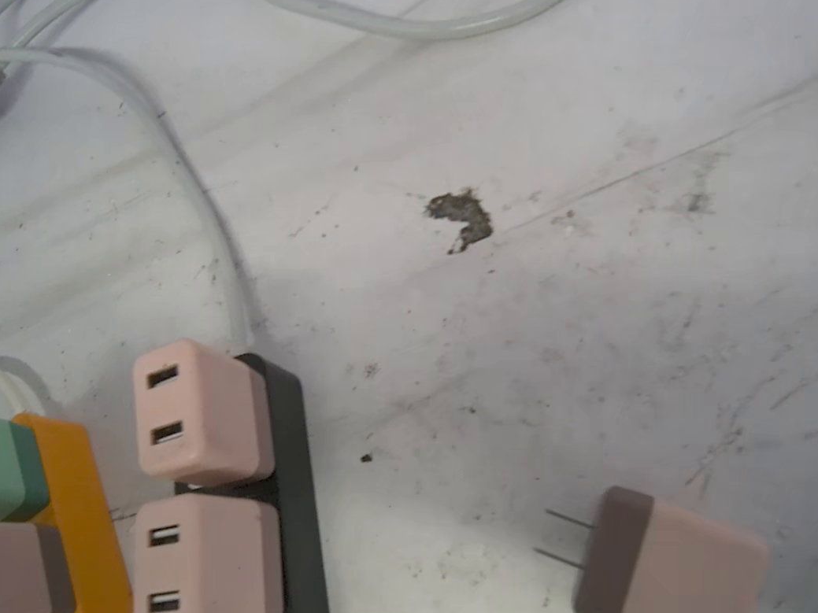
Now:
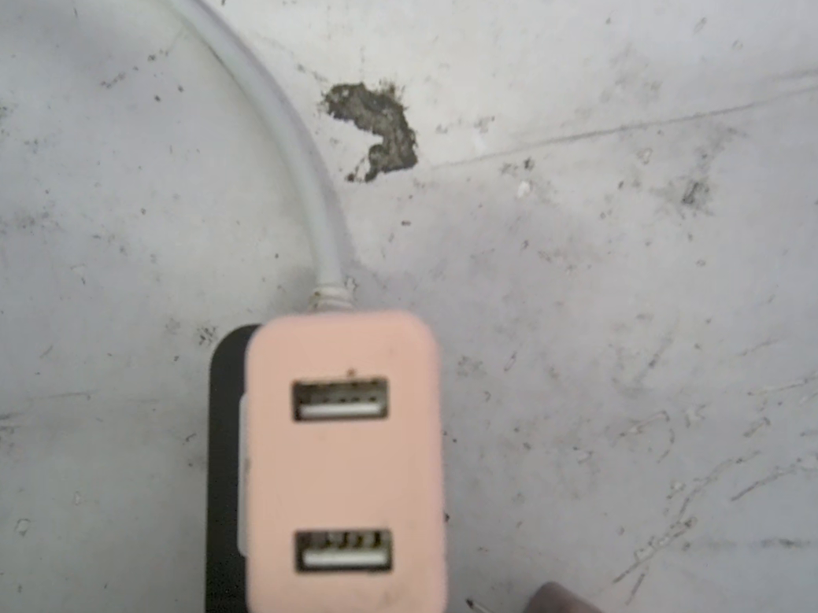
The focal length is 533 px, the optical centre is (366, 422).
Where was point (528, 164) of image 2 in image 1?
[570, 214]
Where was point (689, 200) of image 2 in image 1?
[694, 208]
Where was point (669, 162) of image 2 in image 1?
[674, 187]
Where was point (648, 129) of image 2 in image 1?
[653, 169]
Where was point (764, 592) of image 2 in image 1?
[812, 473]
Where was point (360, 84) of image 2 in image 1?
[448, 194]
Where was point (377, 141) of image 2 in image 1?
[464, 225]
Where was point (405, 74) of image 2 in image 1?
[477, 180]
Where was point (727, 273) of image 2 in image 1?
[734, 250]
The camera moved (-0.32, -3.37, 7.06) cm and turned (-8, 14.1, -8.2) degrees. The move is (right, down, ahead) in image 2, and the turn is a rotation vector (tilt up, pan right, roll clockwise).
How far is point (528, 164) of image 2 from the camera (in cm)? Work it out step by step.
Match in image 1: (570, 214)
Lens distortion: small, but non-square pixels can throw off triangulation
Depth ≈ 14.7 cm
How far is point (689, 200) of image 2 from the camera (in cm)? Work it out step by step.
Match in image 1: (694, 208)
Lens distortion: small, but non-square pixels can throw off triangulation
Depth ≈ 14.3 cm
